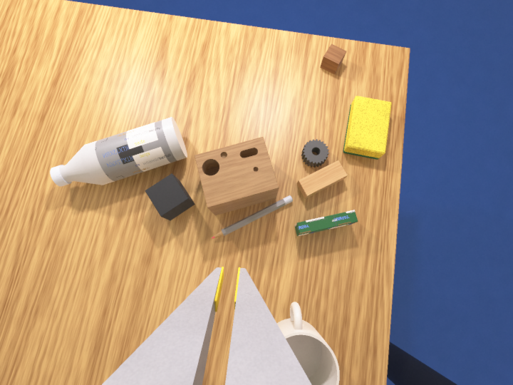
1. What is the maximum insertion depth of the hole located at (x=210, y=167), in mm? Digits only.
35
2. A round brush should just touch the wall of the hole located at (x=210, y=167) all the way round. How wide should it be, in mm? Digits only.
24
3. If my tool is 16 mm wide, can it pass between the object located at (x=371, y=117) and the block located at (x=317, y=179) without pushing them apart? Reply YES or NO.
YES.
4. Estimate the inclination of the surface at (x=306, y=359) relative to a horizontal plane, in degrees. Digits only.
0
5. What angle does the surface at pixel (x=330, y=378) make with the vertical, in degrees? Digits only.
0
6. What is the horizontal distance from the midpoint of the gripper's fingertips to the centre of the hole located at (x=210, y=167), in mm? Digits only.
139
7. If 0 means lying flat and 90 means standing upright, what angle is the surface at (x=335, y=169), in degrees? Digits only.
0
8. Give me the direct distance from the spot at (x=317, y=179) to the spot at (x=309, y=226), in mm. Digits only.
75
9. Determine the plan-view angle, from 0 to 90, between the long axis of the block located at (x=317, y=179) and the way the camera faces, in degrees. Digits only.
67
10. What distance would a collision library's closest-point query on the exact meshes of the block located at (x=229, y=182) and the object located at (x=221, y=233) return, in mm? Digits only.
6
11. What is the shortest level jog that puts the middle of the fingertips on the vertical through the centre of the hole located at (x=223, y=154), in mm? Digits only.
150
